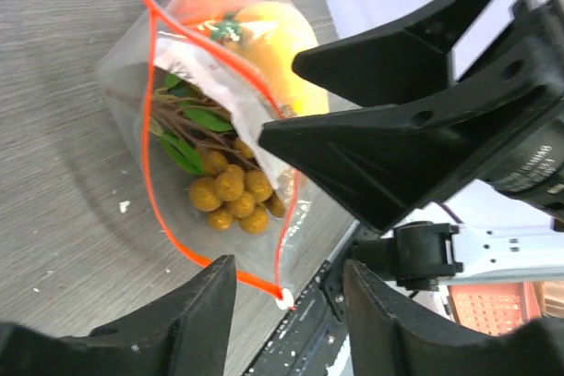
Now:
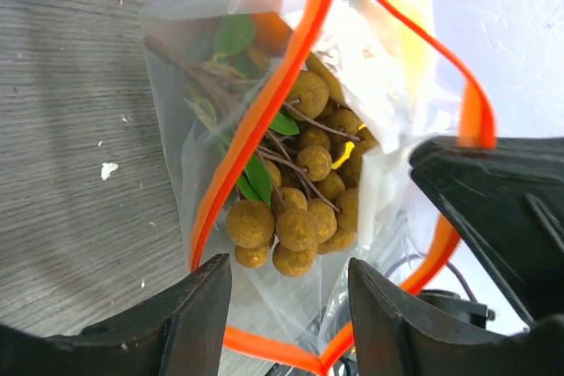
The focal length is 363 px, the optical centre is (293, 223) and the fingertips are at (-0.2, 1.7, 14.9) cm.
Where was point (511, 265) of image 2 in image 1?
[347, 186]
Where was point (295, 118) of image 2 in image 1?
[226, 120]
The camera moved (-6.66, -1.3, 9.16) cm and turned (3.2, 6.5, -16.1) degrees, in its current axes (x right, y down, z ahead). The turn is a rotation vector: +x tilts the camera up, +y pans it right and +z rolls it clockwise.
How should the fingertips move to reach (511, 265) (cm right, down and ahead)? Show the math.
Match in image 1: (347, 186)
Lens distortion: small
Corrected for the turn = (347, 186) rotated by (-3.2, -6.5, 16.1) degrees = (311, 217)
Disparity in x = 311 - 511 = -200 px
Pixels from centre = 311 - 293 = 18 px
Depth = (focal length × move right - pixels from centre × move ahead) / disparity = (363 × (-6.66) - 18 × 9.16) / (-200) = (-2417.58 - 164.88) / (-200) = -2582.46 / (-200) = 12.9 cm
Right of the camera = (x - centre x) × depth / focal length = (511 - 293) × 12.9 / 363 = 7.7 cm
Down from the camera = (y - centre y) × depth / focal length = (265 - 223) × 12.9 / 363 = 1.5 cm
Offset = (right, down, depth) - fingertips = (7.7, 1.5, 12.9) - (-0.2, 1.7, 14.9) = (7.9, -0.2, -2.0) cm
Between the fingers? no
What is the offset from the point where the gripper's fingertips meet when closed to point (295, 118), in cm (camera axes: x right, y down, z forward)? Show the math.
Match in image 1: (226, 120)
Lens distortion: small
Corrected for the turn = (226, 120) rotated by (-3.2, -6.5, 16.1) degrees = (213, 119)
Disparity in x = 213 - 295 = -82 px
Pixels from centre = 213 - 293 = -80 px
Depth = (focal length × move right - pixels from centre × move ahead) / disparity = (363 × (-6.66) - (-80) × 9.16) / (-82) = (-2417.58 - (-732.8)) / (-82) = -1684.78 / (-82) = 20.5 cm
Right of the camera = (x - centre x) × depth / focal length = (295 - 293) × 20.5 / 363 = 0.1 cm
Down from the camera = (y - centre y) × depth / focal length = (118 - 223) × 20.5 / 363 = -5.9 cm
Offset = (right, down, depth) - fingertips = (0.1, -5.9, 20.5) - (-0.2, 1.7, 14.9) = (0.3, -7.6, 5.6) cm
Between the fingers? no
